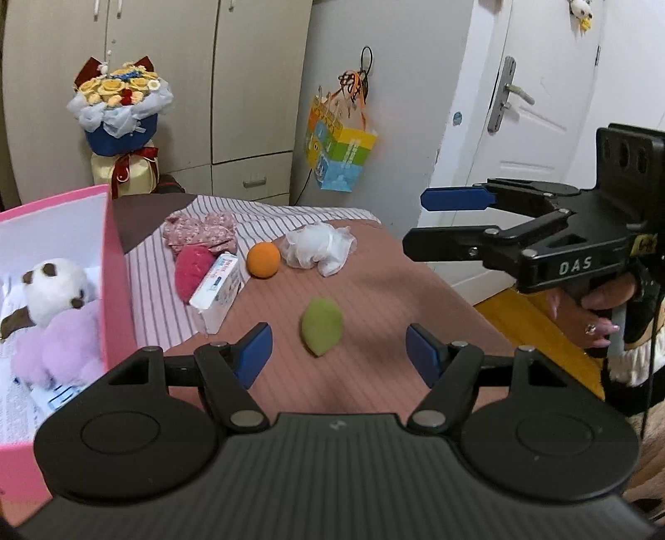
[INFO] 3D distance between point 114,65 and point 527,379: 1.028 m
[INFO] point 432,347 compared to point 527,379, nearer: point 527,379
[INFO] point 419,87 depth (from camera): 0.653 m
